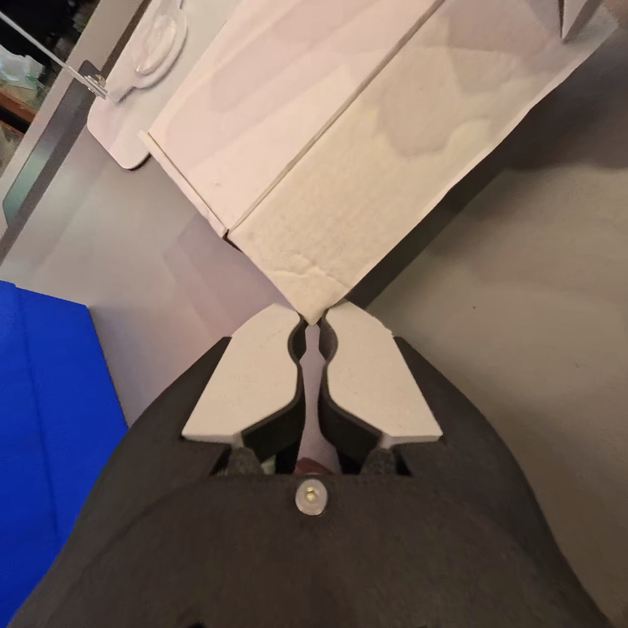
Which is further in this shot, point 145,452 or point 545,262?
point 545,262

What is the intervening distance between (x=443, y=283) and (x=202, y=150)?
130 millimetres

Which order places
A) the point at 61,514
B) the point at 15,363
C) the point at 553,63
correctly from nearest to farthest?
the point at 553,63 → the point at 61,514 → the point at 15,363

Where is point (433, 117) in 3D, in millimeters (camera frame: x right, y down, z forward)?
(45, -74, 99)

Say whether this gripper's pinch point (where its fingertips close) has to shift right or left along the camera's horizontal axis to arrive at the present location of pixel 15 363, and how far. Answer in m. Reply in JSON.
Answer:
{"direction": "left", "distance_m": 0.192}

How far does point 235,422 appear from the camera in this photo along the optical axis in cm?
6.6

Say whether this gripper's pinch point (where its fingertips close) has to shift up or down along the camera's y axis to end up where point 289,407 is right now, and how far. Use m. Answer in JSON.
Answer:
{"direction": "down", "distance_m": 0.035}

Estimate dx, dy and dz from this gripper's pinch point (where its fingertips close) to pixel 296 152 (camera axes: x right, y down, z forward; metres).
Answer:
(-0.007, -0.054, -0.037)

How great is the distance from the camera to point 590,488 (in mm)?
93

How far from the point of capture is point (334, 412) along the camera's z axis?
69 mm

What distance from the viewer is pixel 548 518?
0.314 ft

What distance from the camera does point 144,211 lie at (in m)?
0.242

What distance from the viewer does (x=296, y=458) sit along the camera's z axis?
139 mm

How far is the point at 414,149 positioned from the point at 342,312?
6.8 cm

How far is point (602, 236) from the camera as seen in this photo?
0.103 m

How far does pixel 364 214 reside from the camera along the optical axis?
10.3cm

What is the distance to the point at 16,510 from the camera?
0.125 meters

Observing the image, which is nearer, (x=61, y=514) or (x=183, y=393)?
(x=183, y=393)

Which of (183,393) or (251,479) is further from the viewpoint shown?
(183,393)

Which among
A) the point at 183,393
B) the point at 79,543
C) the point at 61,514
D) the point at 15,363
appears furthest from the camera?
the point at 15,363

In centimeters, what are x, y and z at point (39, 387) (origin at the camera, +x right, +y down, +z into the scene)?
(-17.7, 4.7, 17.0)

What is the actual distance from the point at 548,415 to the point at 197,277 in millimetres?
213

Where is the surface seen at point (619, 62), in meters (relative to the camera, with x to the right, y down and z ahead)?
(0.128, -0.106, 0.111)

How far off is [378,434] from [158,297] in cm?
20.9

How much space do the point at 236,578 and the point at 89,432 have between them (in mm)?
196

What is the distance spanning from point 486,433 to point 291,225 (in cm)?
9.2

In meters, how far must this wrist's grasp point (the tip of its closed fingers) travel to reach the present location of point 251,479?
0.102
